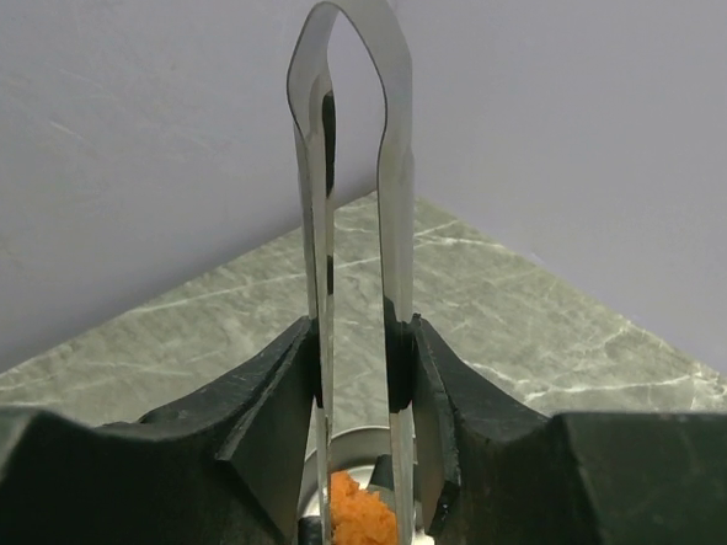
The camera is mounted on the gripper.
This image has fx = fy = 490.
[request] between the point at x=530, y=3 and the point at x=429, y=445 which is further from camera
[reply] The point at x=530, y=3
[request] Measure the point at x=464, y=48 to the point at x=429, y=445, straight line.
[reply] About 20.0 inches
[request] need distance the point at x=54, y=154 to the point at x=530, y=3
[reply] About 17.0 inches
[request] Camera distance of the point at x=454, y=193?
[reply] About 23.8 inches
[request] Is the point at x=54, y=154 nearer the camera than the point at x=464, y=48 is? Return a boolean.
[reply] True
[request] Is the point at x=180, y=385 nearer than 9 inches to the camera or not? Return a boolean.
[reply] False
